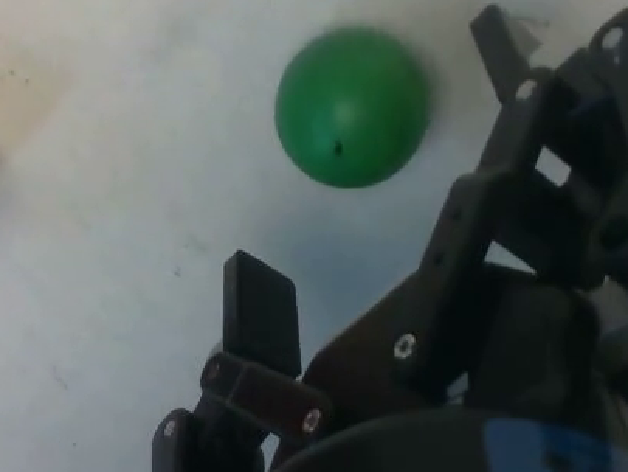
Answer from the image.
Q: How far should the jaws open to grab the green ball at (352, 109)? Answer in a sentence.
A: To fit around the green ball at (352, 109), the fingers should spread 4.1 cm.
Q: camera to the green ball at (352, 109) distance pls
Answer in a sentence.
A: In this image, the depth of the green ball at (352, 109) is roughly 24.9 cm.
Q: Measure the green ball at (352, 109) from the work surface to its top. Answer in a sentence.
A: The green ball at (352, 109) rises 4.2 cm from the work surface.
